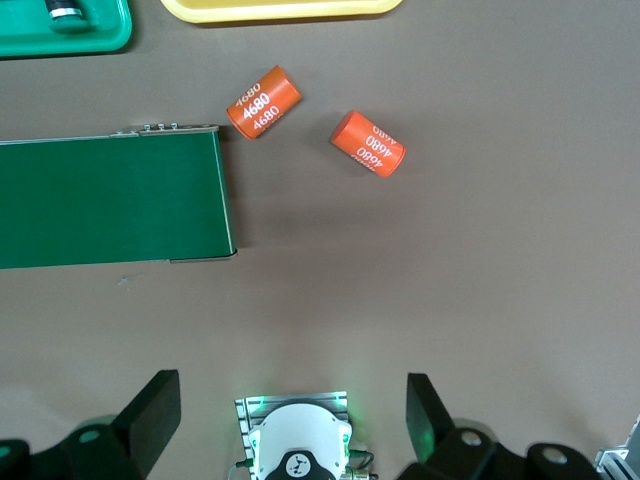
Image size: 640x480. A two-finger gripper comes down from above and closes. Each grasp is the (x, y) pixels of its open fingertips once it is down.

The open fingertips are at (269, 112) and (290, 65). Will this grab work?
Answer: No

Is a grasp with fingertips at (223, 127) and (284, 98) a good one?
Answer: No

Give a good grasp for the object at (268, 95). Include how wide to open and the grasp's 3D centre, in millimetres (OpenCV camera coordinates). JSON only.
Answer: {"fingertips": [[246, 79], [283, 124]], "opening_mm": 65, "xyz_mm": [-68, -165, 459]}

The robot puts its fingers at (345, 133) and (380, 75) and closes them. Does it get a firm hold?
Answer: No

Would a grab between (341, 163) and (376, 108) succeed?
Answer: Yes

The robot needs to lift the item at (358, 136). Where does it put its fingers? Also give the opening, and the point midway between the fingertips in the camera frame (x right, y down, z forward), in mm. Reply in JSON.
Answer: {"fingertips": [[350, 164], [383, 119]], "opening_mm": 67, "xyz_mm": [55, -124, 483]}

